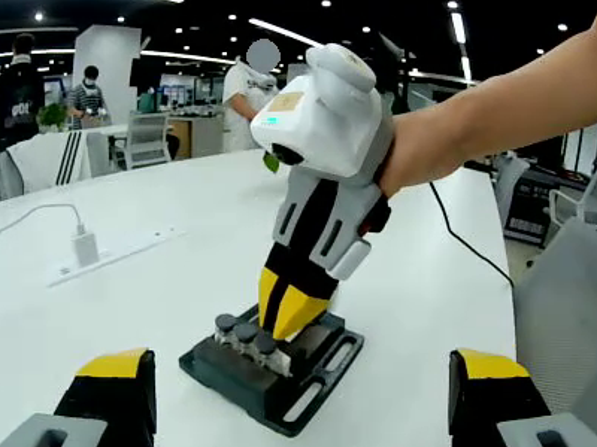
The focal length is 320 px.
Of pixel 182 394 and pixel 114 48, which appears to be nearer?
pixel 182 394

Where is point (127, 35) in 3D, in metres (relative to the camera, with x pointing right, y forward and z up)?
(-3.240, 4.568, 3.584)

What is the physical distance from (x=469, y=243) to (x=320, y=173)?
54.5cm

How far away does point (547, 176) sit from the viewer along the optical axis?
2.196m

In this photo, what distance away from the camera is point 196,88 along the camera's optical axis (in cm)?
587.3

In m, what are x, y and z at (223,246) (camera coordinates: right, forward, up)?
(-0.131, 0.539, -0.040)

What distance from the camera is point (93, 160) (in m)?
1.019

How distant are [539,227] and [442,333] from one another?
9.557 ft

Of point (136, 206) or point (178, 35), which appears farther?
point (178, 35)

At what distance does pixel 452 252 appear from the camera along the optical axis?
0.583m

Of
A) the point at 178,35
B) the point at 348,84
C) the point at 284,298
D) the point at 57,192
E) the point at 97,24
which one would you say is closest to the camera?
the point at 348,84

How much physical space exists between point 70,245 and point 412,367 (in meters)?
0.586

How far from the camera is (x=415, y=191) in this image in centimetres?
106.2

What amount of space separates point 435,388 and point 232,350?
7.93 inches

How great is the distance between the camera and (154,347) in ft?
0.953

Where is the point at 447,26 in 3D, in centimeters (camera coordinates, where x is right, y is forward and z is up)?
(256.3, 422.5, 340.2)

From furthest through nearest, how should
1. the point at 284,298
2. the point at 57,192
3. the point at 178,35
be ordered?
the point at 178,35 → the point at 57,192 → the point at 284,298

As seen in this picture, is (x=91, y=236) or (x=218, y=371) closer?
(x=218, y=371)

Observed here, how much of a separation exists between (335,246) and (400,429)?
17.5 cm

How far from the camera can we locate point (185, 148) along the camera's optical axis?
4978 millimetres

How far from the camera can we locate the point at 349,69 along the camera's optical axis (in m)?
0.155

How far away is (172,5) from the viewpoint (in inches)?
166.37

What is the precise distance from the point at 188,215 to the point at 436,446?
2.064ft
